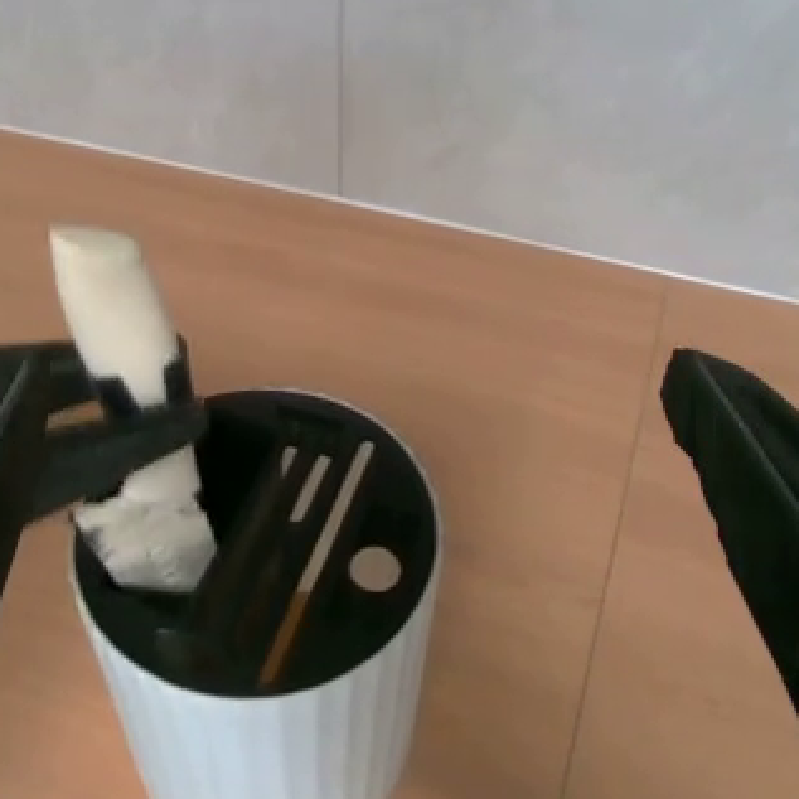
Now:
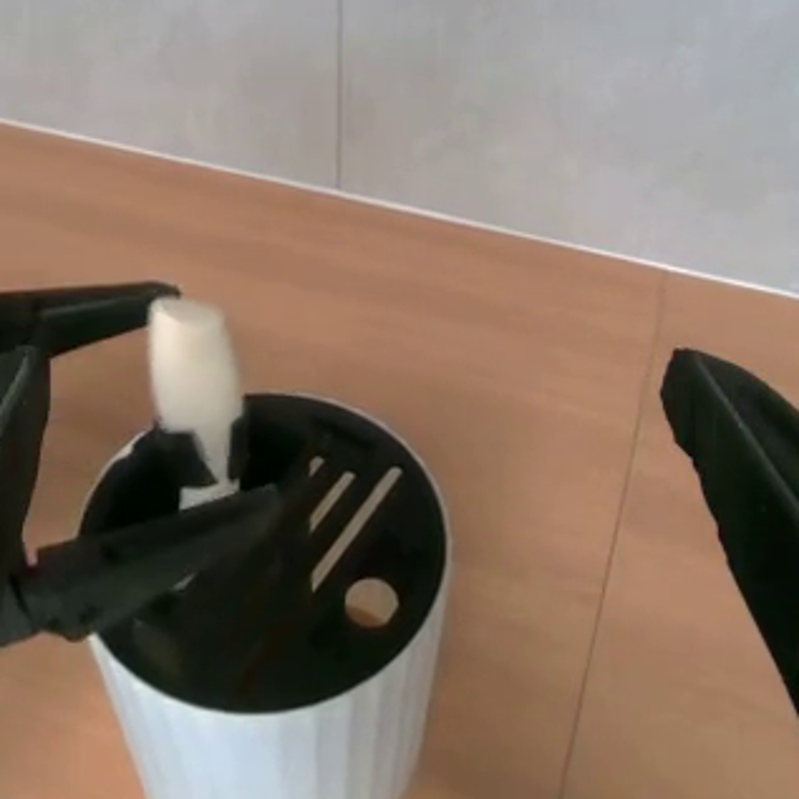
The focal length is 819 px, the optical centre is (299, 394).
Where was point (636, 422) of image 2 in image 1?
[636, 429]
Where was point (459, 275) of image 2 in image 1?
[460, 281]
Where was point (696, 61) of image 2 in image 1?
[695, 68]
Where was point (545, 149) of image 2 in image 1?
[545, 156]
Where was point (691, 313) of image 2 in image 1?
[692, 319]
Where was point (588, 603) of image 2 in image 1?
[587, 608]
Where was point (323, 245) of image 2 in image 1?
[324, 251]
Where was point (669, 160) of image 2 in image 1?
[668, 166]
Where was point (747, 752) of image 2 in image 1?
[746, 757]
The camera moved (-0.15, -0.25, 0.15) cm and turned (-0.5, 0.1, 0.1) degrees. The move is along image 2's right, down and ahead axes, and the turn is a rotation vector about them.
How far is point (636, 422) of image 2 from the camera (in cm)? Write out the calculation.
Same point in image 1: (636, 429)
Lens distortion: small
Without the rotation = (636, 429) rotated by (0.5, -0.1, -0.1) degrees = (634, 421)
Parallax in x = 634 - 636 = -2 px, too small to triangulate
Depth by eye ≈ 61.5 cm
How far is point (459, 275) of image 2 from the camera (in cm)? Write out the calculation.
Same point in image 1: (460, 281)
Lens distortion: small
Without the rotation = (460, 281) rotated by (0.5, -0.1, -0.1) degrees = (459, 273)
Parallax in y = 273 - 275 = -2 px, too small to triangulate
Depth by eye ≈ 71.7 cm
